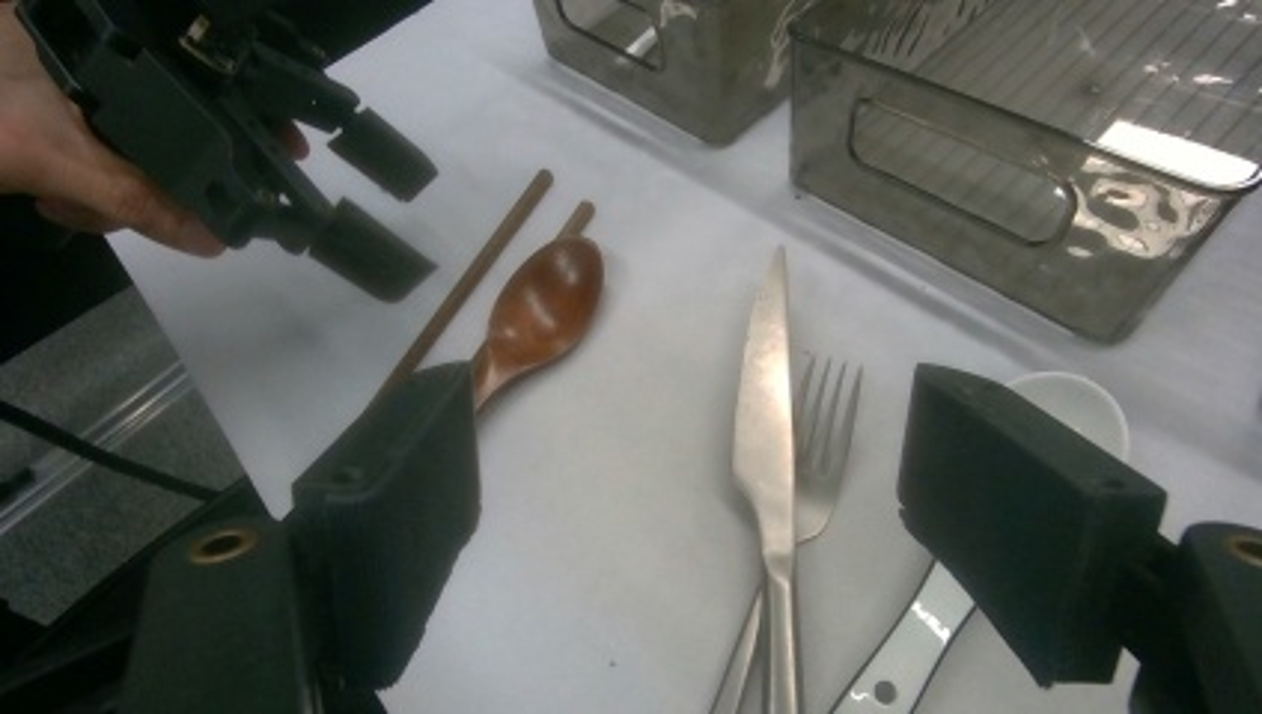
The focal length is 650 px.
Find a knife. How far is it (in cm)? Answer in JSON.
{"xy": [763, 397], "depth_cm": 22.9}
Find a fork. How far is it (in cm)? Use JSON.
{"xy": [822, 438], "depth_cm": 23.3}
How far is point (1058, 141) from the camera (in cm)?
19.0
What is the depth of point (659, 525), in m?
0.229
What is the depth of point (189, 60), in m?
0.195
